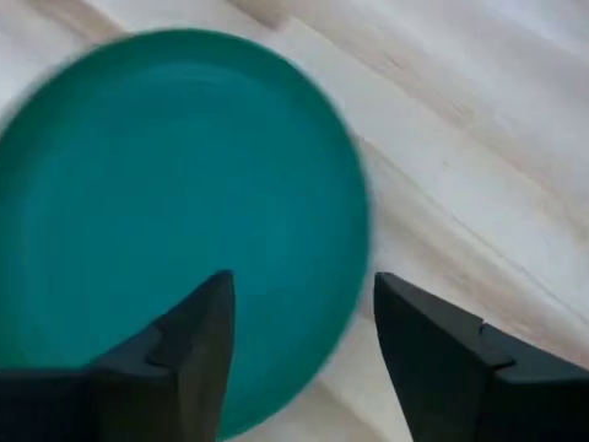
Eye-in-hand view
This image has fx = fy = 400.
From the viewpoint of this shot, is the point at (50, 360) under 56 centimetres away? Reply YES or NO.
YES
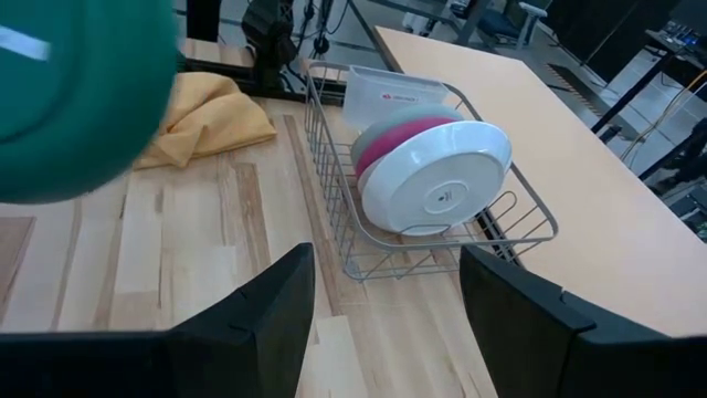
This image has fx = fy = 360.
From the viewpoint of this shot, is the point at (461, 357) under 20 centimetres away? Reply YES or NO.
NO
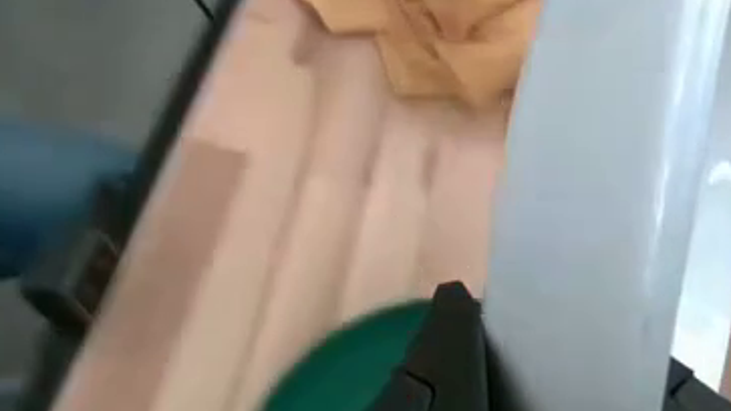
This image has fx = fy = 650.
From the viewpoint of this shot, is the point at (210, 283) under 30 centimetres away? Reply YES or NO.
NO
